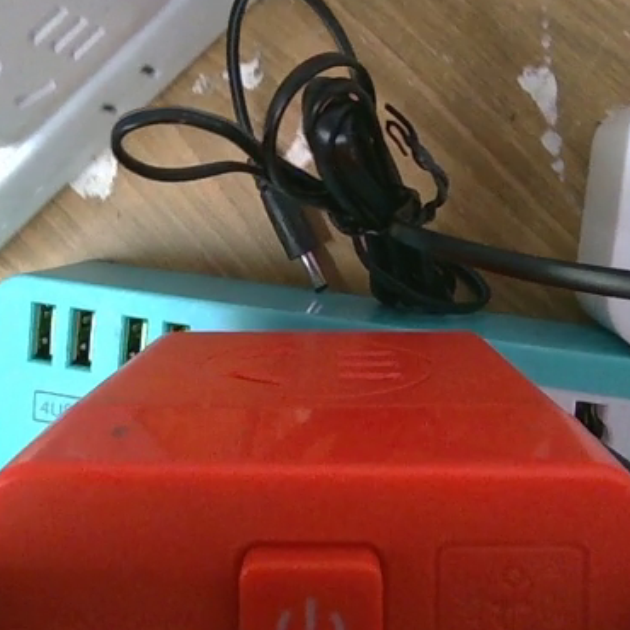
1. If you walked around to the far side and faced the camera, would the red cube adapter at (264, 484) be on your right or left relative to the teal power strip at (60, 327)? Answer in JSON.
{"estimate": "left"}
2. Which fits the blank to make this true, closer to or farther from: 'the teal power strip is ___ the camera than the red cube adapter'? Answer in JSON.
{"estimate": "farther from"}
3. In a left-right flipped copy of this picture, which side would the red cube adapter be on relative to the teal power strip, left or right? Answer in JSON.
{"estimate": "left"}
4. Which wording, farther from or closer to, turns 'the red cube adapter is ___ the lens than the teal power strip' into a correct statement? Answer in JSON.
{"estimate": "closer to"}
